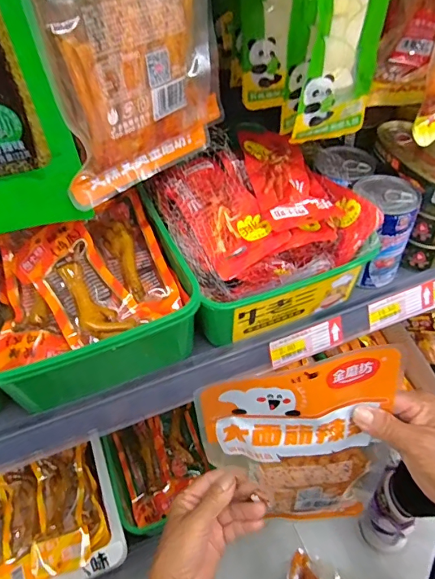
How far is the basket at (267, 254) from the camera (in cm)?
49.5
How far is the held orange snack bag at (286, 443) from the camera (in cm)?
40.1
